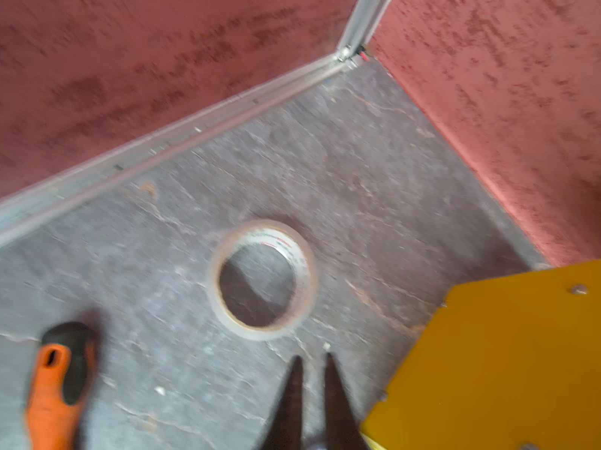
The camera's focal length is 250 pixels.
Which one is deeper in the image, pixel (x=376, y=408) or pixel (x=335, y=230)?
pixel (x=335, y=230)
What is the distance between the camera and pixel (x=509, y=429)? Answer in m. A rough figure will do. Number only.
0.14
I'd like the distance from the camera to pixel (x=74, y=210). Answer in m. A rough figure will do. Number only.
0.23
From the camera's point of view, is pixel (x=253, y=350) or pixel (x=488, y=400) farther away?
pixel (x=253, y=350)
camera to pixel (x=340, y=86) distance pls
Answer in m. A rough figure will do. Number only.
0.38
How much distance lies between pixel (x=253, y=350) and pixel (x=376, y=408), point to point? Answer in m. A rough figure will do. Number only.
0.13
